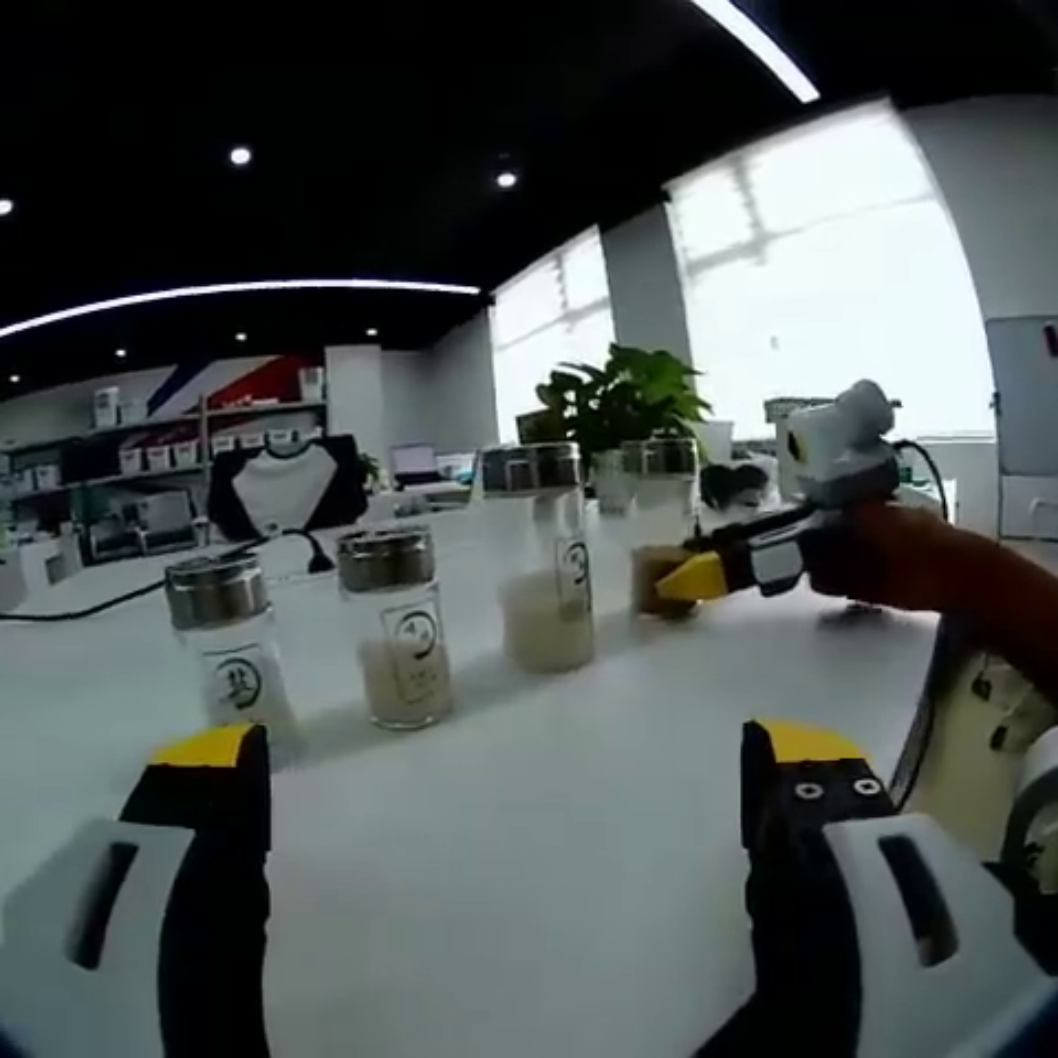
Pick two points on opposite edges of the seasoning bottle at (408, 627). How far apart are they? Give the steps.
True size: about 4.1 cm
Endpoints: (352, 635), (442, 623)
Size in pixels = sqrt((442 - 352)^2 + (635 - 623)^2) = 91 px
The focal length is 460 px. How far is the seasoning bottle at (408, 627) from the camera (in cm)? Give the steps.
Distance = focal length * true size / size in pixels = 460 * 4.1 / 91 = 20.7 cm
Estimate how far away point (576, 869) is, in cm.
10.7
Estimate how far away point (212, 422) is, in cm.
425.9
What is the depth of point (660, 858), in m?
0.11
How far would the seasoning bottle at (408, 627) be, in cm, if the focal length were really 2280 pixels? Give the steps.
Distance = focal length * true size / size in pixels = 2280 * 4.1 / 91 = 102.7 cm
